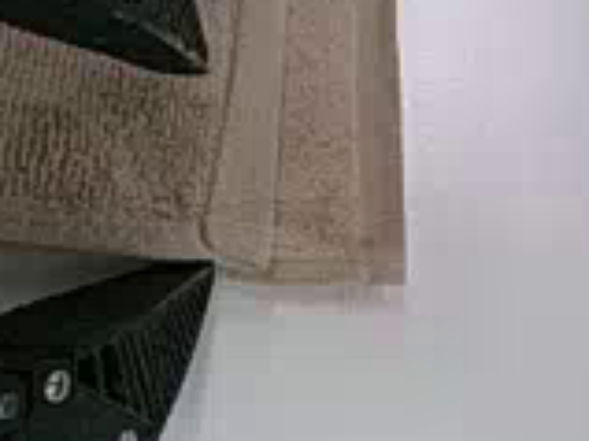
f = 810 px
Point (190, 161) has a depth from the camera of 8.3in.
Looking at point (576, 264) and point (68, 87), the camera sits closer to point (68, 87).
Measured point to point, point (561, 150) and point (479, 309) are 2.9in apart.
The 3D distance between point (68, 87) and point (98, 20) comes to 1.5in.
